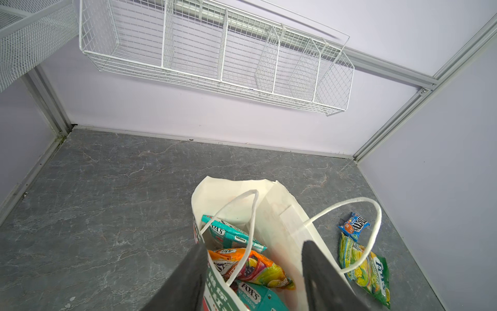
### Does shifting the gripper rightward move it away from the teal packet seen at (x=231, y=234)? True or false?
true

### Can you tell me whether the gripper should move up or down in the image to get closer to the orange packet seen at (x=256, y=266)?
down

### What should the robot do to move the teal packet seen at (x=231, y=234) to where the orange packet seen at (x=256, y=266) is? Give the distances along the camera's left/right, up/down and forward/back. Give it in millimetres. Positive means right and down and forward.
+45, +42, -22

